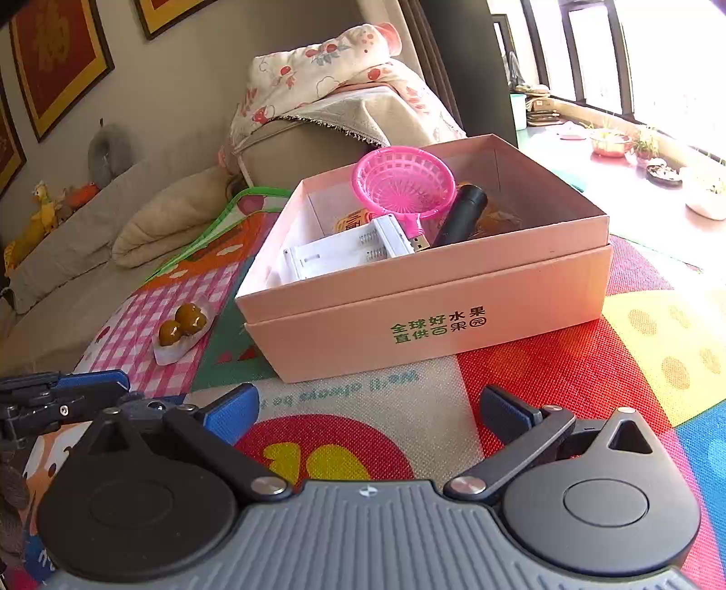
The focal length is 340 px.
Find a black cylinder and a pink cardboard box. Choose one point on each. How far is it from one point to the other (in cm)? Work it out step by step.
Black cylinder: pixel (463, 213), depth ≈ 21.2 cm
Pink cardboard box: pixel (427, 309), depth ≈ 16.3 cm
Offset in the image plane ≈ 7.1 cm
Depth offset = 21.2 - 16.3 = 4.9 cm
Straight-line distance = √(offset in the image plane² + depth offset²) = √(7.1² + 4.9²) = 8.6 cm
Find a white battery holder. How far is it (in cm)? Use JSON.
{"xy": [345, 254], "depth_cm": 21.6}
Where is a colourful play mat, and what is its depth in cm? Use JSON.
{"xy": [567, 372], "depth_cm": 15.0}
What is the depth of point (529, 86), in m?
2.489
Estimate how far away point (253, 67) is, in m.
0.463
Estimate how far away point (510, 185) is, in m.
0.270
